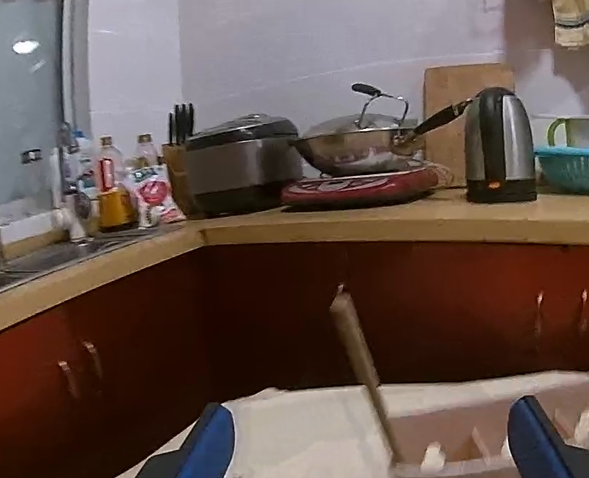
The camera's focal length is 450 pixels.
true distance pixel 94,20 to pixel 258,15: 58.1 centimeters.
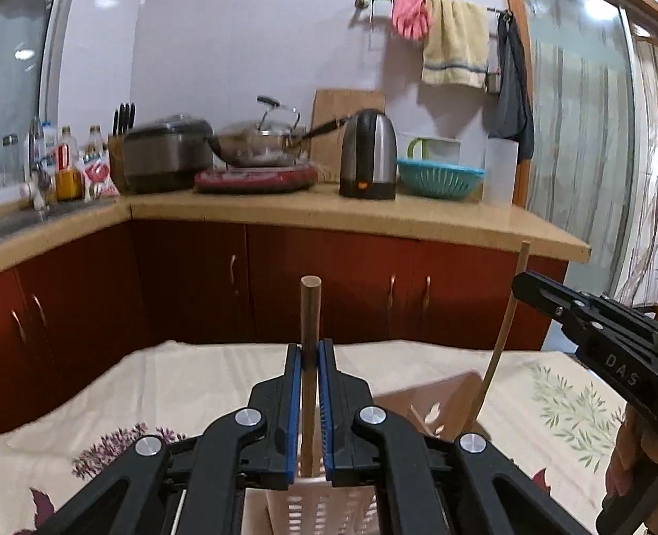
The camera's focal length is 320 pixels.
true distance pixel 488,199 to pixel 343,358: 73.0 centimeters.
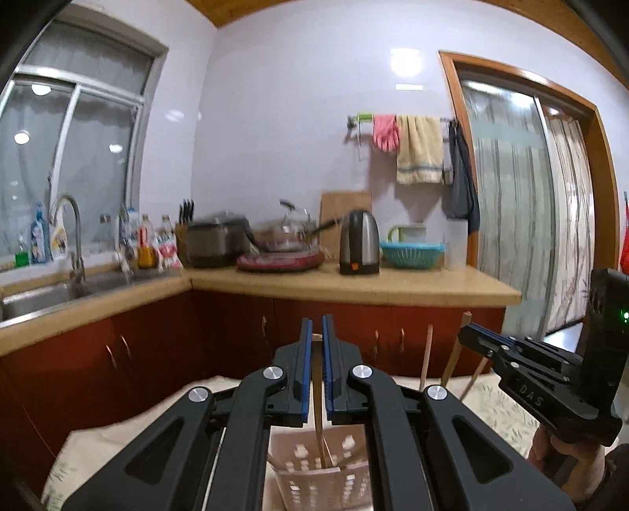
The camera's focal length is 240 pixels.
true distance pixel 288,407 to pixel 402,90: 147.4 centimeters.
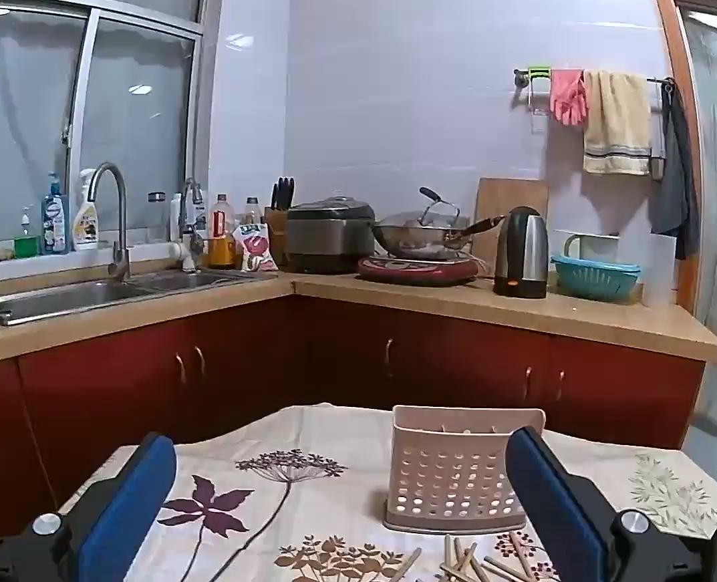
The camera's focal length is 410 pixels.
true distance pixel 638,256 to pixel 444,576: 122.8 centimeters.
